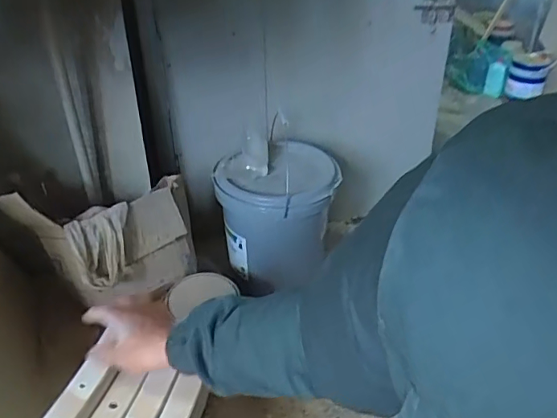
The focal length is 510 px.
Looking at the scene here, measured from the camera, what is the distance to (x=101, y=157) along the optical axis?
1.316 m

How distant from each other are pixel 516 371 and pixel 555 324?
22mm

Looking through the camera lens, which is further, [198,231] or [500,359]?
[198,231]

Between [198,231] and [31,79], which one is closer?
[31,79]

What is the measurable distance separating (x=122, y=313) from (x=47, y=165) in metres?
0.679

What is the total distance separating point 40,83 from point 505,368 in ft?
3.140

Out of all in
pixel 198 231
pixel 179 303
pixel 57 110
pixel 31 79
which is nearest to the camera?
pixel 31 79

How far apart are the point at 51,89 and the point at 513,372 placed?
979 mm

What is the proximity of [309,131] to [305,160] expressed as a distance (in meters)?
0.188

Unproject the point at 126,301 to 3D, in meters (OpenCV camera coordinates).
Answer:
(-0.339, 0.207, 1.137)

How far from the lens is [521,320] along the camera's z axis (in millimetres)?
189

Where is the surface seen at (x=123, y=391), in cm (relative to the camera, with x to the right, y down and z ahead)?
(-20.6, 24.2, 67.5)

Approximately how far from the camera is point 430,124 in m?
1.884

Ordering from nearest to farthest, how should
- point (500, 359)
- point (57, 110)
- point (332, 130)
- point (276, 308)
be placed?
point (500, 359) → point (276, 308) → point (57, 110) → point (332, 130)

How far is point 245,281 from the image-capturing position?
1.401 metres

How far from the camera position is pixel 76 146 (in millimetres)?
1191

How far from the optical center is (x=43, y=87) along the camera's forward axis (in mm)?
950

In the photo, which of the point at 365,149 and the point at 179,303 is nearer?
the point at 179,303

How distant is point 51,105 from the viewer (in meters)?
1.017

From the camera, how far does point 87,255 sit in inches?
42.20

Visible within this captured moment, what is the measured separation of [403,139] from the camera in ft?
6.015

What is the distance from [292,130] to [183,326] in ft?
3.132

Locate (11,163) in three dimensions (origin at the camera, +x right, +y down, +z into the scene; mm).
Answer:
(-598, -102, 1140)
